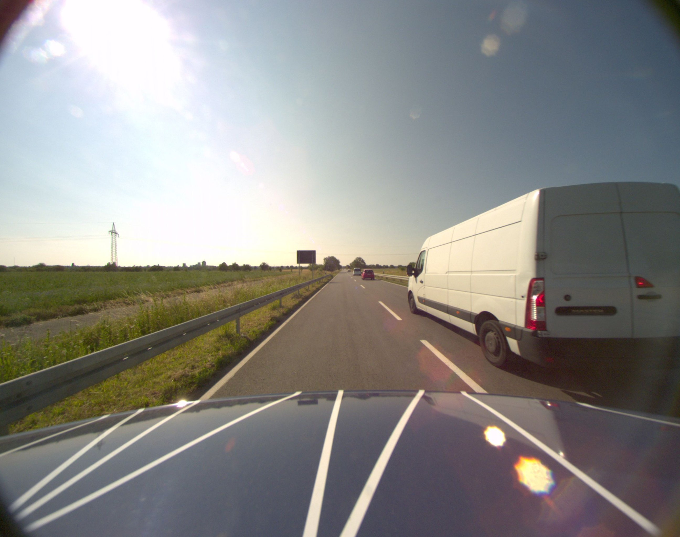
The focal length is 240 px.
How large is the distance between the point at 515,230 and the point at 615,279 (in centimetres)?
135

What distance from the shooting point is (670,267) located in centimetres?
157

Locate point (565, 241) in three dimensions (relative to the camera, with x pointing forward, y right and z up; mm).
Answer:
(2376, 2228, 291)

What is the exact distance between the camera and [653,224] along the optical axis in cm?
171

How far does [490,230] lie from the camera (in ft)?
12.1

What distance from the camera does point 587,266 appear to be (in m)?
2.16

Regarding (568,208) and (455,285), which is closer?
(568,208)

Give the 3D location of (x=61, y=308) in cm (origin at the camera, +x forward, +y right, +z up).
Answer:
(890, -1042, -138)

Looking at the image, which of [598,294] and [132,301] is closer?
[598,294]

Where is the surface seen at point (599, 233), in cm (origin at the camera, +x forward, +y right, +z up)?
(208, 224, 33)

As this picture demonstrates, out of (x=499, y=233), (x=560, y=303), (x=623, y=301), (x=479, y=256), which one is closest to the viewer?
(x=623, y=301)

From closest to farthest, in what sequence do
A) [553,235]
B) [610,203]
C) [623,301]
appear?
[623,301], [610,203], [553,235]

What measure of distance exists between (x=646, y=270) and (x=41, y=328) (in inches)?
491

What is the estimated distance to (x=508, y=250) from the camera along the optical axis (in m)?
3.21

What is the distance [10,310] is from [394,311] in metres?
12.9

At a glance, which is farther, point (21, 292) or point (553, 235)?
point (21, 292)

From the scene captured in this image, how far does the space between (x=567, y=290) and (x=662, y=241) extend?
2.59ft

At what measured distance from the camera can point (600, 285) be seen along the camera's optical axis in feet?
6.64

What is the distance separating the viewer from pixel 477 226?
3.98 metres

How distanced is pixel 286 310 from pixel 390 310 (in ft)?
13.7

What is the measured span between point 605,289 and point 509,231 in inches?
55.7

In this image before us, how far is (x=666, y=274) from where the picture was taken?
1.59 metres

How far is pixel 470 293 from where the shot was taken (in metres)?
4.05
